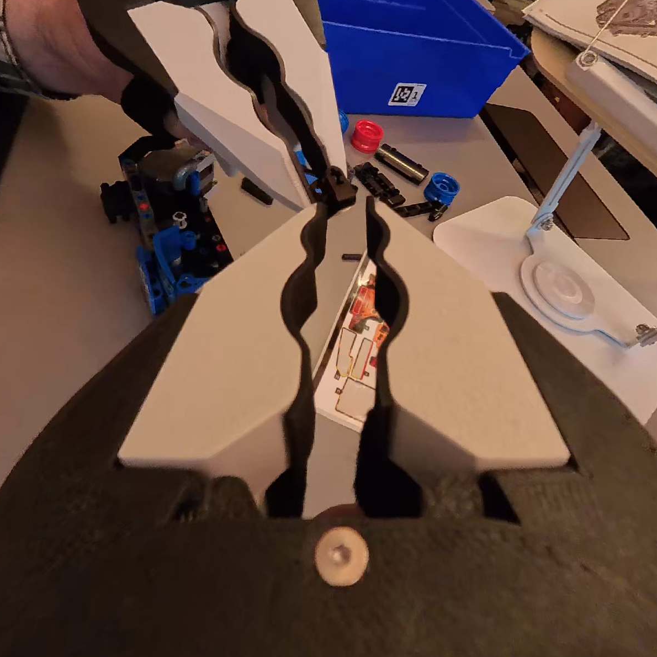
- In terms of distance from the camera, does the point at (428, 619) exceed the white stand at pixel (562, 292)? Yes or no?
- No.
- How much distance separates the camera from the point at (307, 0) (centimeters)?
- 16.6 cm.
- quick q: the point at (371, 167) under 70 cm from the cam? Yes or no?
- Yes.
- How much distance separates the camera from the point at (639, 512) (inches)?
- 2.4 in.
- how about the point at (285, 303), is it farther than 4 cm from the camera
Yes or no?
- Yes.
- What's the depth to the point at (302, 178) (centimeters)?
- 15.5 cm.
